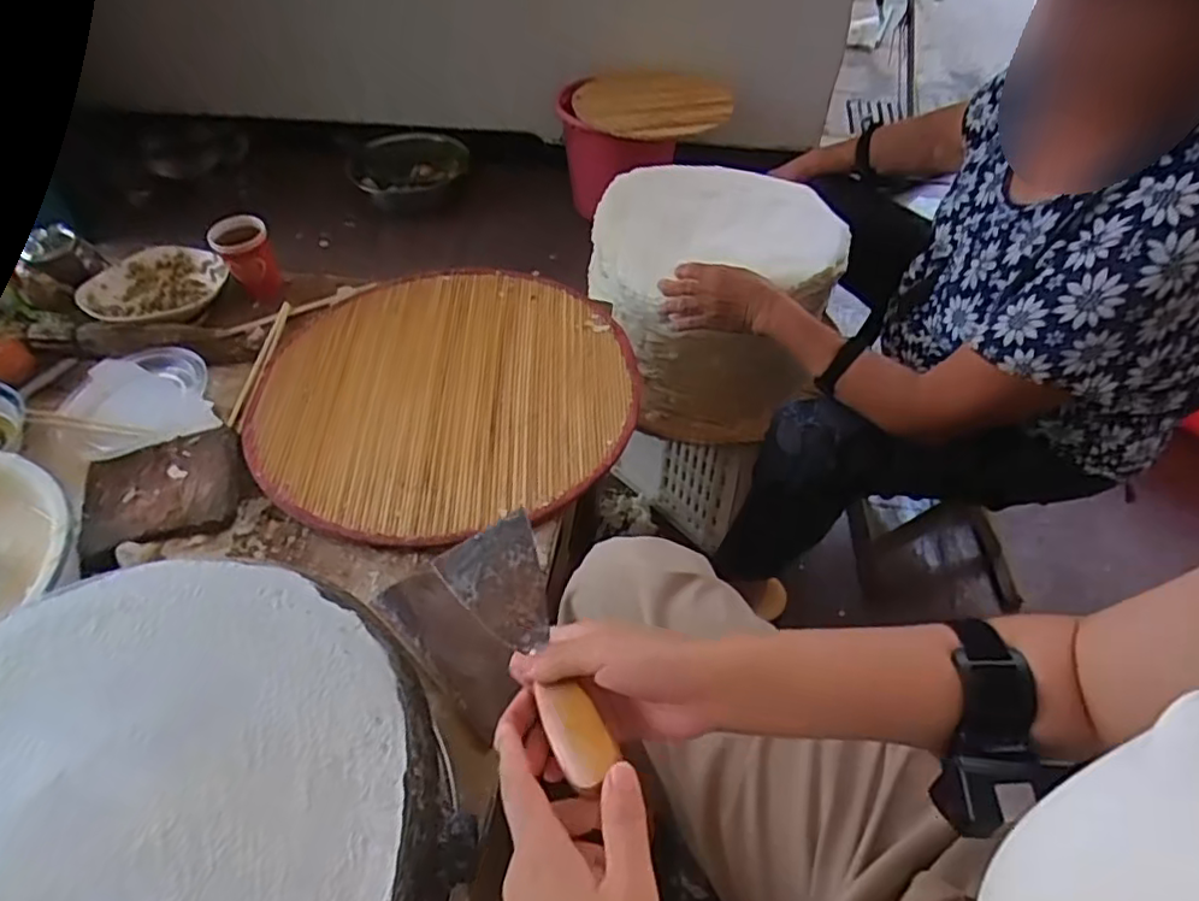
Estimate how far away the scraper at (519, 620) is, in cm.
41.5
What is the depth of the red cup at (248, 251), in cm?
94.2
